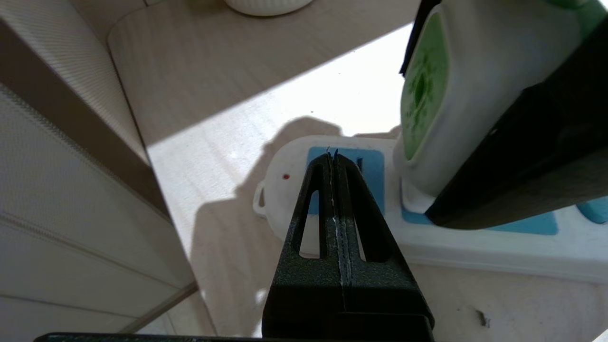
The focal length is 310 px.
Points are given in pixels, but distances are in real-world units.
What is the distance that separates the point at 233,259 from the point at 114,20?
252 millimetres

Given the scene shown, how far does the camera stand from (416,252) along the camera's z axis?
0.437 feet

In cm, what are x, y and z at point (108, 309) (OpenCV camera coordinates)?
(-43.4, 29.8, 68.6)

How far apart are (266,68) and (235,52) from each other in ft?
0.109

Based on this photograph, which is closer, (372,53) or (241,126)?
(241,126)

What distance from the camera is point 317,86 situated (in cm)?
23.4

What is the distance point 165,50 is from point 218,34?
4.6cm

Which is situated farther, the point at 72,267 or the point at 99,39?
the point at 72,267

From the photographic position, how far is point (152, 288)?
73.4cm

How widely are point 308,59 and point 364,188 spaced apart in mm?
170

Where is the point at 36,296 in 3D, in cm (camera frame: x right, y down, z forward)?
(-44.8, 20.4, 52.2)

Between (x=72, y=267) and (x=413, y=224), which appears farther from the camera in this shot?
(x=72, y=267)

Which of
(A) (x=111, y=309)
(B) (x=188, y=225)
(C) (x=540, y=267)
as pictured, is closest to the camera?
(C) (x=540, y=267)

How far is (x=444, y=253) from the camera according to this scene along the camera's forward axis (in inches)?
5.17

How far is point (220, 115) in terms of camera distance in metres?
0.225

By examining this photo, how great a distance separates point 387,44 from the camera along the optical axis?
10.00 inches

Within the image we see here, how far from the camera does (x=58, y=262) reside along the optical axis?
50.1 cm

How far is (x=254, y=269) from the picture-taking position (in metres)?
0.170

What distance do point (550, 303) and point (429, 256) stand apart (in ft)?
0.215

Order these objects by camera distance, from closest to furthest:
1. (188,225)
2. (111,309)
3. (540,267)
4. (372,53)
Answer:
(540,267) < (188,225) < (372,53) < (111,309)

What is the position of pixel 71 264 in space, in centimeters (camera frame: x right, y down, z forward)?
(-39.1, 15.2, 52.1)

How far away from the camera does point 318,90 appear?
232 mm

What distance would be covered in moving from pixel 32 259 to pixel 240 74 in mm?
463
